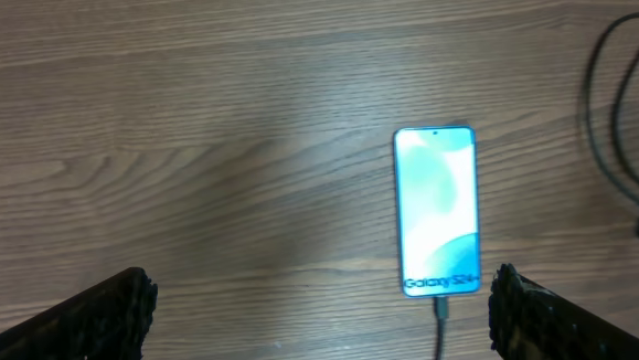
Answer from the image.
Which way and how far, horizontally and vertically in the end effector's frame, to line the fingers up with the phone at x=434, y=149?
right: 0.100 m; down: 0.064 m
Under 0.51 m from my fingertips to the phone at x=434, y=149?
yes
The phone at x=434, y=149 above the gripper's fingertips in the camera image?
yes
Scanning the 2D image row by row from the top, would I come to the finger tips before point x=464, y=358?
yes
